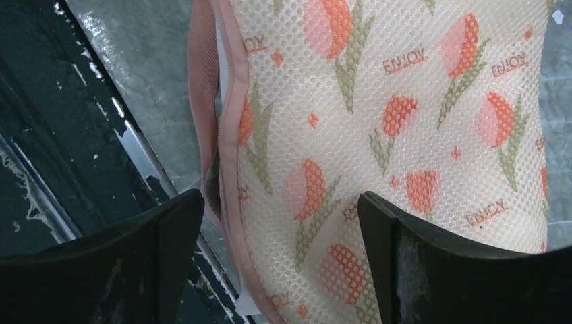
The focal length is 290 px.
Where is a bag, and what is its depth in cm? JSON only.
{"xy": [380, 90], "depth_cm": 13.5}
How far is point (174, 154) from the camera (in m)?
0.171
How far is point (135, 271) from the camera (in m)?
0.086
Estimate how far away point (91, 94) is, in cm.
15.9
